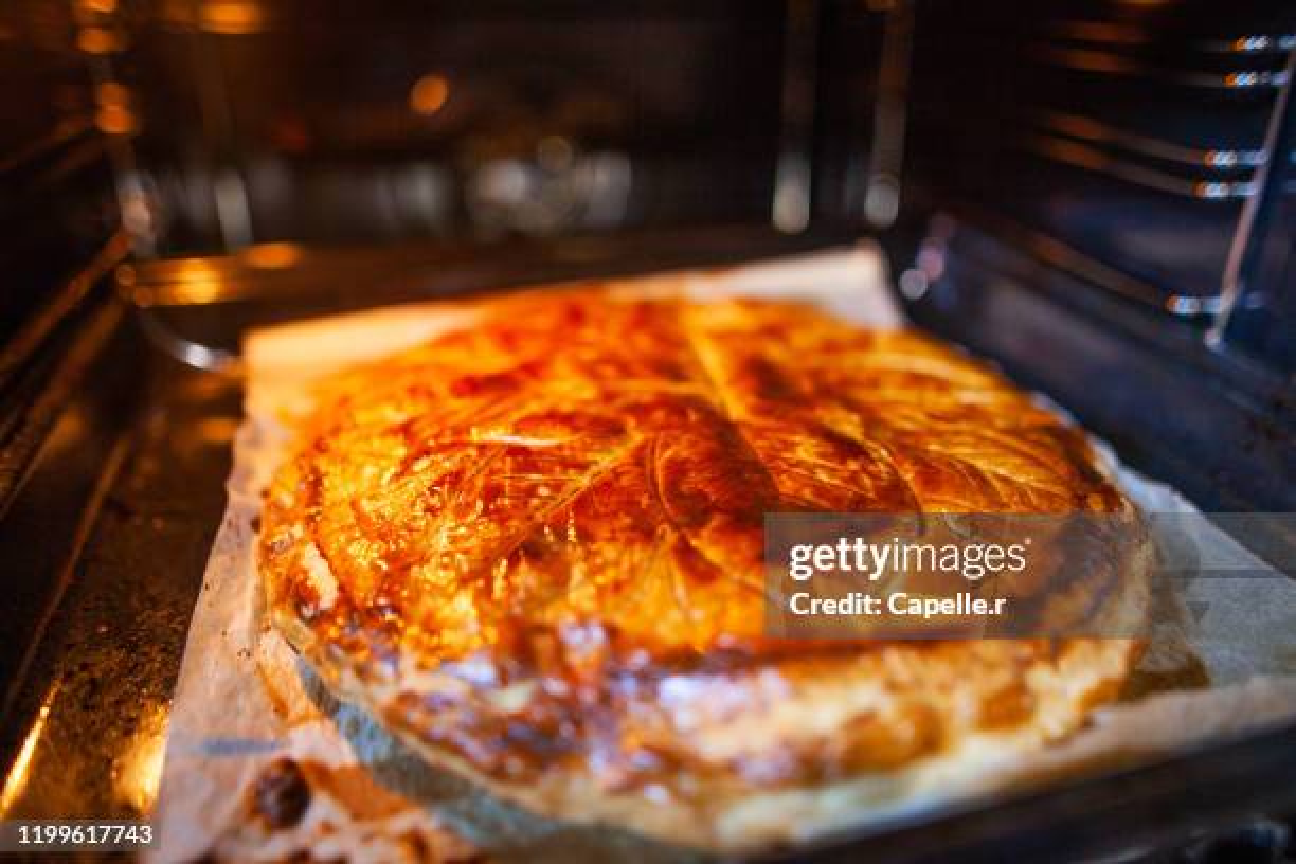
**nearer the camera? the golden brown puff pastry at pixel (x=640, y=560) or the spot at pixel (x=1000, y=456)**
The golden brown puff pastry at pixel (x=640, y=560).

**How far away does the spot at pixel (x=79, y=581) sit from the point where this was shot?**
Approximately 39.8 cm.

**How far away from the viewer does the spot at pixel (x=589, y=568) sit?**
Approximately 35.5 cm.

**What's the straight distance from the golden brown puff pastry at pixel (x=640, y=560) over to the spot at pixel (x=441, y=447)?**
Approximately 9.6 cm.

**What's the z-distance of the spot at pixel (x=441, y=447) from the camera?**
Approximately 41.0 cm.

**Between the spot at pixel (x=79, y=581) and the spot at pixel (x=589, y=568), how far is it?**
Approximately 18.3 cm.

